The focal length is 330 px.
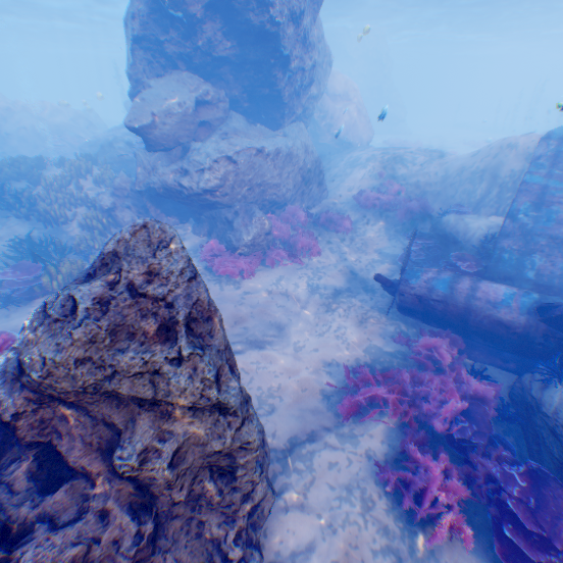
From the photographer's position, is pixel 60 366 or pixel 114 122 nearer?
pixel 60 366

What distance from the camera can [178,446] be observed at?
3.29m

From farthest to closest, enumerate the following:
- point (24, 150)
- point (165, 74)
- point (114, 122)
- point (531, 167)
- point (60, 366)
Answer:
1. point (114, 122)
2. point (24, 150)
3. point (165, 74)
4. point (531, 167)
5. point (60, 366)

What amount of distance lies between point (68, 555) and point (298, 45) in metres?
14.3

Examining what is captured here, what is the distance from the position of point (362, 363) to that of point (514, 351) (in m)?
3.41

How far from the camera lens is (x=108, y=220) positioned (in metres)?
12.6

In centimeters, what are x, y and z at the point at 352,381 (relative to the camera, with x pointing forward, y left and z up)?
(707, -154, -216)

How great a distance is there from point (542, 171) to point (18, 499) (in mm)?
12832

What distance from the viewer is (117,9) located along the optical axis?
34276 millimetres

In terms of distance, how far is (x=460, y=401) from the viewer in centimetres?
641

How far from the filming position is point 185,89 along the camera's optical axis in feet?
37.5

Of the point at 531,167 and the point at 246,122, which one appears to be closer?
the point at 531,167

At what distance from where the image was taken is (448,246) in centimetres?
1117

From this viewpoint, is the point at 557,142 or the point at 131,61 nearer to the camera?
the point at 557,142

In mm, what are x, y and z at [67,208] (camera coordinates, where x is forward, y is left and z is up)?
(13066, 8375, 2884)

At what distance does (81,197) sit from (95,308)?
1267cm

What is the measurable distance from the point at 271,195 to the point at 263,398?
8.17 meters

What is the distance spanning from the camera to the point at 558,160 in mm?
9090

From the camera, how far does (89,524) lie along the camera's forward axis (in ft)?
10.6

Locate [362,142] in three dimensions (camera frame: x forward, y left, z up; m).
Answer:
(22.12, -5.63, 9.64)

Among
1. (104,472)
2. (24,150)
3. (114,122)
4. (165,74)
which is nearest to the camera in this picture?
(104,472)

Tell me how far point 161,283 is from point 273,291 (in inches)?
267

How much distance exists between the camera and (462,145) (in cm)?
3492
